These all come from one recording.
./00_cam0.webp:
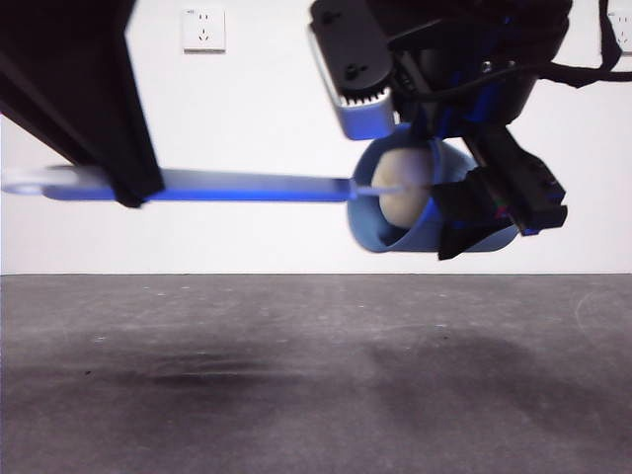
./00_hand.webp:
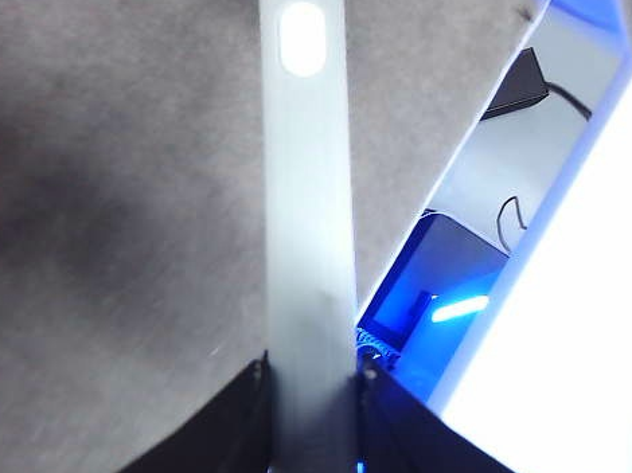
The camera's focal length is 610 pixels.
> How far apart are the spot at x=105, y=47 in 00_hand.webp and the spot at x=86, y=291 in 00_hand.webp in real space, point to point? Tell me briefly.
Around 10 cm, point to point.
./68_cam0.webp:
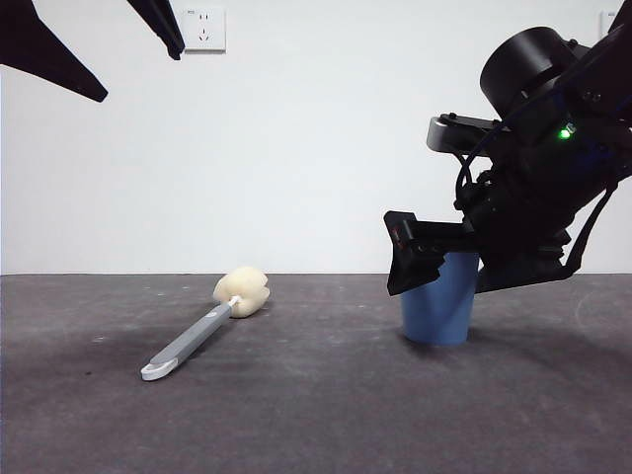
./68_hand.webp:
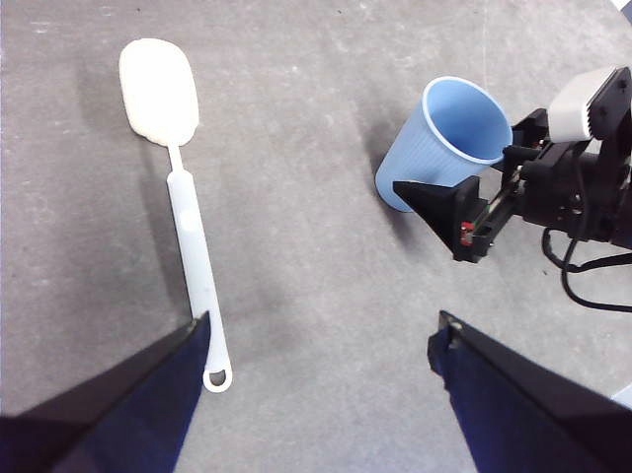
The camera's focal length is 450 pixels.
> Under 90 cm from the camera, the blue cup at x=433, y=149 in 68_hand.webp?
Yes.
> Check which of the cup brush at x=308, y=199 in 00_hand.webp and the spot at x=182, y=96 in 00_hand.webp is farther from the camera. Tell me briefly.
The farther one is the spot at x=182, y=96 in 00_hand.webp.
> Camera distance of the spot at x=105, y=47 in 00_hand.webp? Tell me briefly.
That's 26 cm.
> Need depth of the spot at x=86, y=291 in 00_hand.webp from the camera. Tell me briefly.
Maybe 24 cm.
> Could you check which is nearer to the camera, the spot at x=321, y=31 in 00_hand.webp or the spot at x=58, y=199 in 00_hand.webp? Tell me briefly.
Should be the spot at x=321, y=31 in 00_hand.webp.
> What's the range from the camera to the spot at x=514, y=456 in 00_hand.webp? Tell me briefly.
About 27 cm from the camera.
